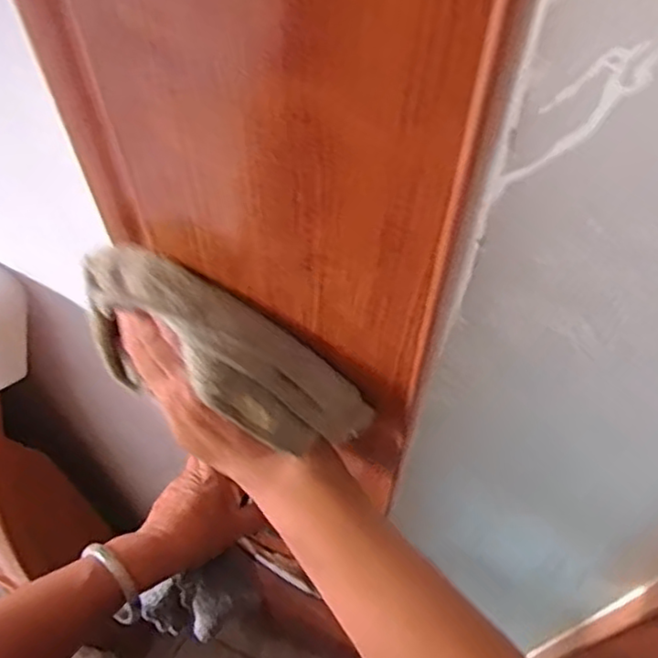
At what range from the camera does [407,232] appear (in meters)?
0.280

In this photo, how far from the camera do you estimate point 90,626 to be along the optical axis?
498 millimetres

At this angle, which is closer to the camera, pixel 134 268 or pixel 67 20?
pixel 67 20

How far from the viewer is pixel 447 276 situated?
11.42 inches

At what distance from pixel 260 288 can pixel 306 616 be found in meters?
1.224

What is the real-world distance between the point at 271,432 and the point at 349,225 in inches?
5.61

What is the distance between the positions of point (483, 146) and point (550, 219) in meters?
0.055

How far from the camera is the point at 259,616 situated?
1.396 meters

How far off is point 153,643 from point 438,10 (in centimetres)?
146.7

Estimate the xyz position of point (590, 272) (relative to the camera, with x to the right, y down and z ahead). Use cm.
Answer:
(10.8, -2.3, 28.1)

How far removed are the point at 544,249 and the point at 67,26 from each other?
22.3 centimetres

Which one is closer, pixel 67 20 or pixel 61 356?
pixel 67 20

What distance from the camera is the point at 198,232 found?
344 millimetres

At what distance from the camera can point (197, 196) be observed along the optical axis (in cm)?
32.1

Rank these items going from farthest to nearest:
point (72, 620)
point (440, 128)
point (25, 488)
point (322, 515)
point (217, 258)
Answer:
point (25, 488) → point (72, 620) → point (322, 515) → point (217, 258) → point (440, 128)

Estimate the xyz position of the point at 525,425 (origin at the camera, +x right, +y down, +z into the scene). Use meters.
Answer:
(0.115, 0.056, 0.399)

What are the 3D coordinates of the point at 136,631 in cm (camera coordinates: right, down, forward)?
(-39.4, 62.1, 139.4)

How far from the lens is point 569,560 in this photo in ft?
1.689

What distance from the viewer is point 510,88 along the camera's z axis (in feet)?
0.690

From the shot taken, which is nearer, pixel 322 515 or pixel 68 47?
pixel 68 47

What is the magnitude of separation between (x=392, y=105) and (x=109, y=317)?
9.56 inches

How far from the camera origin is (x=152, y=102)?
0.283 metres

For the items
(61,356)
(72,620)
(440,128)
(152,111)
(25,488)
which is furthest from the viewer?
(25,488)
